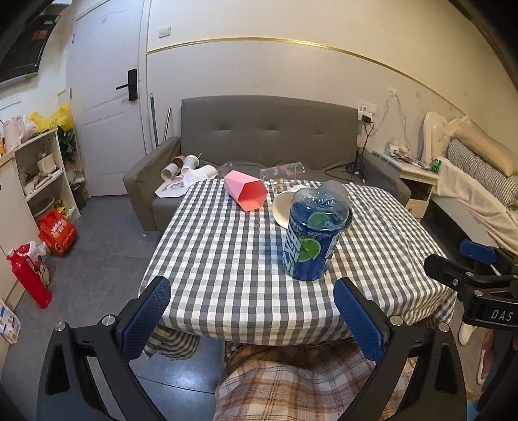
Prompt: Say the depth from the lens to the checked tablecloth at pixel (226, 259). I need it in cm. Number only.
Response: 28.7

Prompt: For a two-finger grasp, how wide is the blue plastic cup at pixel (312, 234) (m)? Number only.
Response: 0.062

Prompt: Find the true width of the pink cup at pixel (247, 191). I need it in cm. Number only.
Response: 6.0

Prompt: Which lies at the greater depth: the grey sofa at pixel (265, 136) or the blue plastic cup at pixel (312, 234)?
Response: grey sofa

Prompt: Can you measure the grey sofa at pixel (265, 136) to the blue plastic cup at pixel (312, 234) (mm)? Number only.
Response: 1060

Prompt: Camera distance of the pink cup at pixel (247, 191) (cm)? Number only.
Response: 37.7

